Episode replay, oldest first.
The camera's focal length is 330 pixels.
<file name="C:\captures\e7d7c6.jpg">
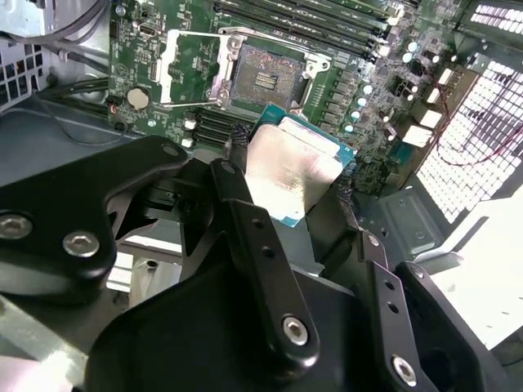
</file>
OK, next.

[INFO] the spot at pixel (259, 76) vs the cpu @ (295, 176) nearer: cpu @ (295, 176)
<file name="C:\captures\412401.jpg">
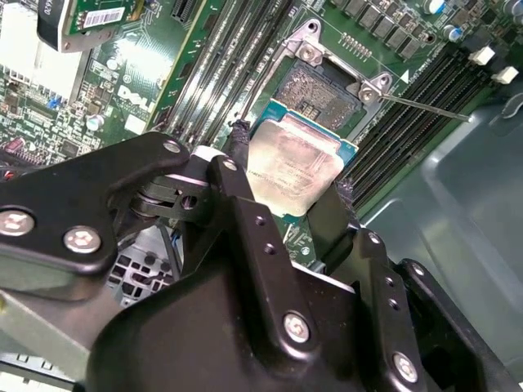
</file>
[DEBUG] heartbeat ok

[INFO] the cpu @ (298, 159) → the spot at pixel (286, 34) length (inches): 3.6
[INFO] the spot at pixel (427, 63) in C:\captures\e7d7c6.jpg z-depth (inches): 11.3
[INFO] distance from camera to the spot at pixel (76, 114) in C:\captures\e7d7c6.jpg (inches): 13.1
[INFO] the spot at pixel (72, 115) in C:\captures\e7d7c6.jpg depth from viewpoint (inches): 12.9
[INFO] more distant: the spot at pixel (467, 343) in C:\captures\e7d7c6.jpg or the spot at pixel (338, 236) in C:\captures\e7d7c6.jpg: spot at pixel (338, 236) in C:\captures\e7d7c6.jpg
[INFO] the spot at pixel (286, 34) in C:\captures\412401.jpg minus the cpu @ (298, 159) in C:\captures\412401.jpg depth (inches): 1.9
